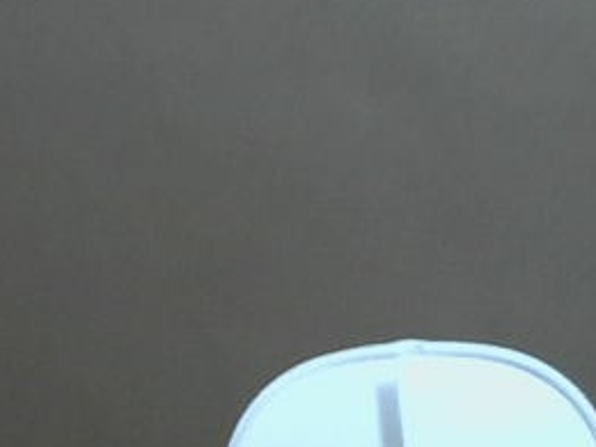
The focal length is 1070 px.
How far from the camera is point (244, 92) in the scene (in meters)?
0.198

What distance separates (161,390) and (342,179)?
0.051 m

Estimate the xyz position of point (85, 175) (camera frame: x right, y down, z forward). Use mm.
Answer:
(-39, -9, 199)

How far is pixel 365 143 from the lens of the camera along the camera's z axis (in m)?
0.197

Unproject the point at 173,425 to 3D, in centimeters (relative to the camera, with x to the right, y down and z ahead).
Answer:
(-2.3, 3.7, 19.9)

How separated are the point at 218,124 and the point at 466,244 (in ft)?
0.167

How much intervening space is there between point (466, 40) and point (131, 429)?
0.095 m

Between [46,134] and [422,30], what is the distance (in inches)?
2.85

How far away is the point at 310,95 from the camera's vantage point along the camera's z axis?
198mm

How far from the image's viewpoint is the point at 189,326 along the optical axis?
19.9 centimetres

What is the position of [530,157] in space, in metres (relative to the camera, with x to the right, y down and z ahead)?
(0.043, -0.012, 0.197)

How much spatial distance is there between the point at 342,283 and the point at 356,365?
0.042 m

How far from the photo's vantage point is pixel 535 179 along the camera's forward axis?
197 millimetres

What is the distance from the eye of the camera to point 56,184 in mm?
199

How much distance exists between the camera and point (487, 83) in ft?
0.645

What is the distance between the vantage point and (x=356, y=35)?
0.197m

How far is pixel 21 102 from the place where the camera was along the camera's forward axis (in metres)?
0.199

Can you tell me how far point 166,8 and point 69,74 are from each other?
0.071ft
